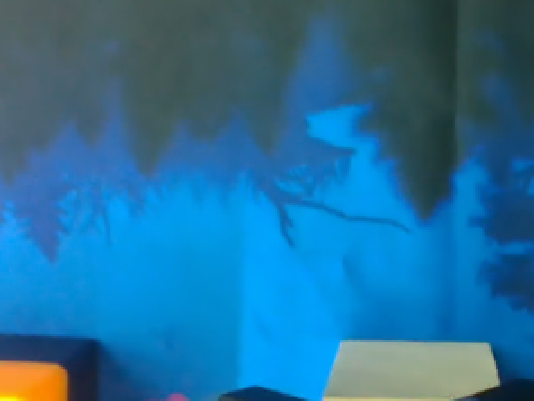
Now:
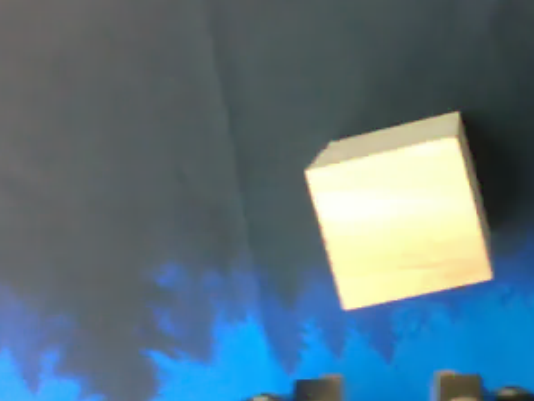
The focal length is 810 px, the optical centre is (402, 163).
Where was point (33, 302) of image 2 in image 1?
out of view
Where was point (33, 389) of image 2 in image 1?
out of view
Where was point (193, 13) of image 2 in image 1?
out of view
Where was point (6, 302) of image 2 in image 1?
out of view
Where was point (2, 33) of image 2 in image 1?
out of view
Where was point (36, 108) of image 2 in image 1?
out of view
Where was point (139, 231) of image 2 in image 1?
out of view
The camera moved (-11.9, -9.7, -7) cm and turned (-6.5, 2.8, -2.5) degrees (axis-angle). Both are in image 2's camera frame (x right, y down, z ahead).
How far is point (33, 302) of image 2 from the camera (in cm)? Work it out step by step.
Match in image 1: out of view, so can't triangulate
Depth ≈ 37.1 cm
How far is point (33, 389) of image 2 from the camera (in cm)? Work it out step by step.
Match in image 1: out of view, so can't triangulate
Depth ≈ 38.0 cm
